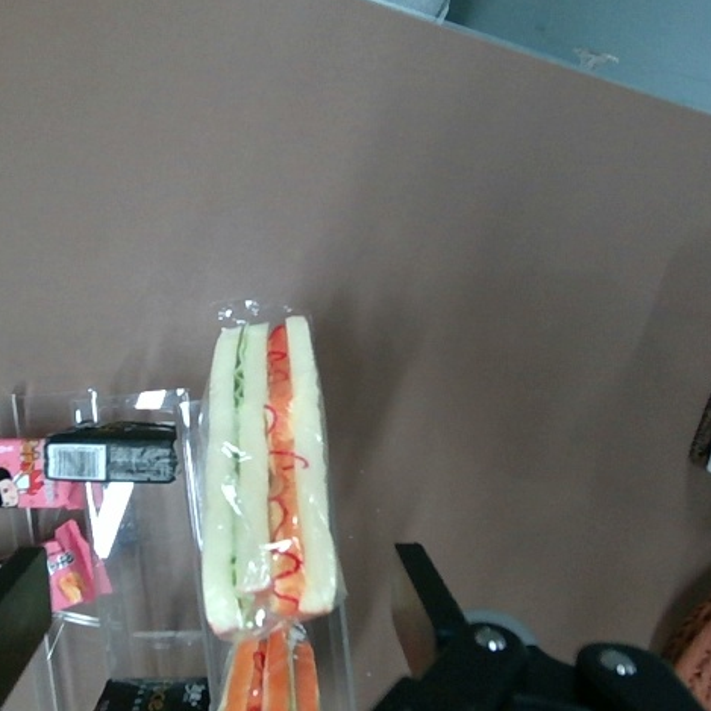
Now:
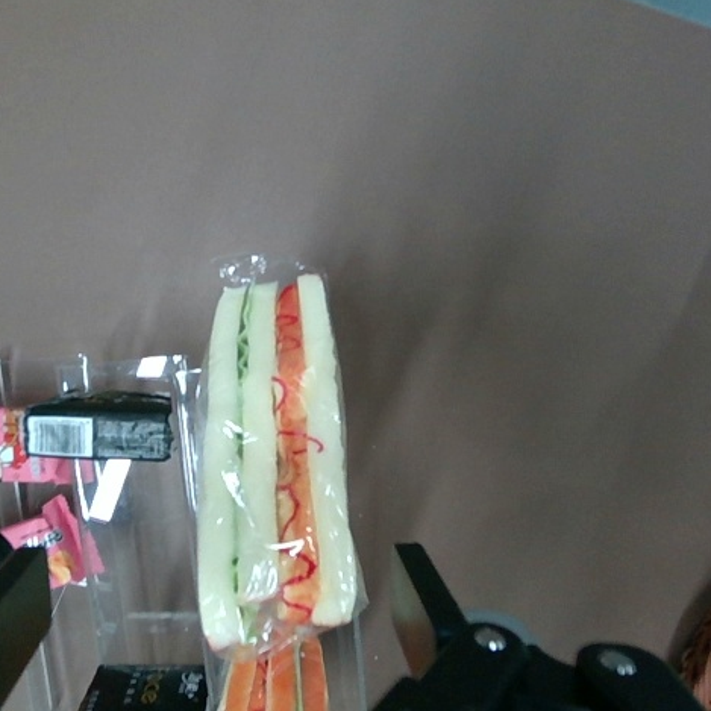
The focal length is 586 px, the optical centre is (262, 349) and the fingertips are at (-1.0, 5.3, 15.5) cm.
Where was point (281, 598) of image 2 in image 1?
[272, 590]
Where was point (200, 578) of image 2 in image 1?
[204, 578]
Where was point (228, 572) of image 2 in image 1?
[227, 569]
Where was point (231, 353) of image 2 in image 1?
[228, 385]
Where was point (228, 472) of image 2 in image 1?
[226, 485]
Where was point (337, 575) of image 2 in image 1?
[319, 570]
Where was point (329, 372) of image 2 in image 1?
[313, 400]
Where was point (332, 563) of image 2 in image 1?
[316, 560]
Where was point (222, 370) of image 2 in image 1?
[220, 399]
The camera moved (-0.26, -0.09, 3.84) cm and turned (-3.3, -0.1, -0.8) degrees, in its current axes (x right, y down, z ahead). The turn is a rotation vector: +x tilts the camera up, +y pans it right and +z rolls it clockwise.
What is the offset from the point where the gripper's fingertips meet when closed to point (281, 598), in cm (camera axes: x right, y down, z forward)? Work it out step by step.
Same point in image 1: (272, 590)
Lens distortion: small
Corrected for the turn = (272, 590) rotated by (3.3, 0.1, 0.8) degrees = (270, 552)
Shift in y = 552 - 598 = -46 px
Pixels from centre = 552 - 349 = 203 px
Depth = (focal length * move down - pixels from centre * move ahead) / shift = (586 * (-0.09) - 203 * 3.84) / (-46) = (-52.74 - 779.52) / (-46) = -832.26 / (-46) = 18.1 cm
Right of the camera = (x - centre x) * depth / focal length = (281 - 262) * 18.1 / 586 = 0.6 cm
Down from the camera = (y - centre y) * depth / focal length = (598 - 349) * 18.1 / 586 = 7.7 cm
From the fingertips = (right, down, depth) - fingertips = (0.6, 7.7, 18.1) - (-1.0, 5.3, 15.5) = (1.6, 2.4, 2.6) cm
Between the fingers? no
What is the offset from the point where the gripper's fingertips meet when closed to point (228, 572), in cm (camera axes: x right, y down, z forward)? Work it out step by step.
Same point in image 1: (227, 569)
Lens distortion: small
Corrected for the turn = (227, 569) rotated by (3.3, 0.1, 0.8) degrees = (226, 531)
Shift in y = 531 - 572 = -41 px
Pixels from centre = 531 - 349 = 182 px
Depth = (focal length * move down - pixels from centre * move ahead) / shift = (586 * (-0.09) - 182 * 3.84) / (-41) = (-52.74 - 698.88) / (-41) = -751.62 / (-41) = 18.3 cm
Right of the camera = (x - centre x) * depth / focal length = (228 - 262) * 18.3 / 586 = -1.1 cm
Down from the camera = (y - centre y) * depth / focal length = (572 - 349) * 18.3 / 586 = 7.0 cm
From the fingertips = (right, down, depth) - fingertips = (-1.1, 7.0, 18.3) - (-1.0, 5.3, 15.5) = (-0.1, 1.7, 2.8) cm
Between the fingers? no
